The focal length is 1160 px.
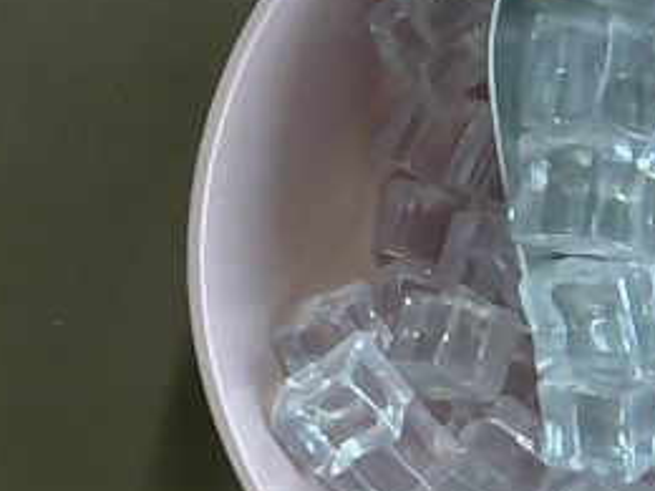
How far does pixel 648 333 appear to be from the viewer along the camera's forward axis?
24.3cm

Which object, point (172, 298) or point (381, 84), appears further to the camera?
point (172, 298)

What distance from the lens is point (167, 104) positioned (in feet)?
1.086

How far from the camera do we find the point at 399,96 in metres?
0.304

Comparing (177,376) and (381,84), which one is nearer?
(381,84)

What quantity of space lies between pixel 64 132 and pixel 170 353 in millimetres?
70

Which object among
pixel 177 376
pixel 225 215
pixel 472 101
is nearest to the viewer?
pixel 225 215

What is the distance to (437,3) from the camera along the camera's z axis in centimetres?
26.9

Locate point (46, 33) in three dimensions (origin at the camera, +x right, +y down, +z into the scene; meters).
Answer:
(-0.080, -0.060, 0.332)

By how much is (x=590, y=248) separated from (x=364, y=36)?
7.8cm

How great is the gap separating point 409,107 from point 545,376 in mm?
87

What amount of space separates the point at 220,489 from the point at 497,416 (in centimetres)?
9.5

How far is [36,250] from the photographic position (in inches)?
13.02

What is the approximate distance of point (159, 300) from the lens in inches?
13.00

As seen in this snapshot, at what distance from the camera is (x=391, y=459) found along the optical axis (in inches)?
10.50

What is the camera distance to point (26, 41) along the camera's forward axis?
332 millimetres

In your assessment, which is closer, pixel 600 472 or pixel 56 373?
pixel 600 472

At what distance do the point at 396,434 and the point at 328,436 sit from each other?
0.053 feet

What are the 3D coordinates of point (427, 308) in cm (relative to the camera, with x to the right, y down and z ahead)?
(2.3, 1.5, 27.7)

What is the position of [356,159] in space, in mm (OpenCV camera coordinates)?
(7, -22, 306)

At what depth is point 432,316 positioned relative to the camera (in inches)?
10.87

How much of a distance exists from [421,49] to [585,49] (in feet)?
0.150

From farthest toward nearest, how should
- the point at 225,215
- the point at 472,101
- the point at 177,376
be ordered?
the point at 177,376, the point at 472,101, the point at 225,215
